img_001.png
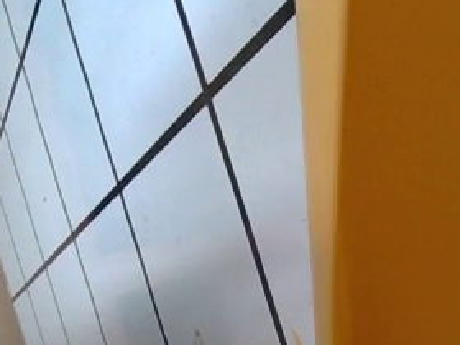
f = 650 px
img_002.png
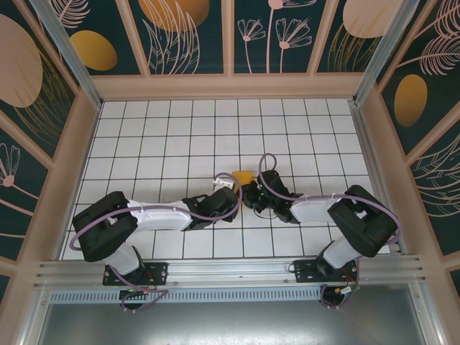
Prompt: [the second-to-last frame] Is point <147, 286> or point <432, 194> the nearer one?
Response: Closer: point <432, 194>

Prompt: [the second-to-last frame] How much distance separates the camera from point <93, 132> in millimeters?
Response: 296 mm, roughly.

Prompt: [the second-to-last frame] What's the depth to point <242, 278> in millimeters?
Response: Approximately 195 mm.

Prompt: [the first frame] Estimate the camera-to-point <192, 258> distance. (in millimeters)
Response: Somewhere near 225 mm.

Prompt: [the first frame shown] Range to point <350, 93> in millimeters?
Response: 131 mm, roughly.

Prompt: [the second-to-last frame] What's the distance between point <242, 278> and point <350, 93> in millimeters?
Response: It's about 82 mm.

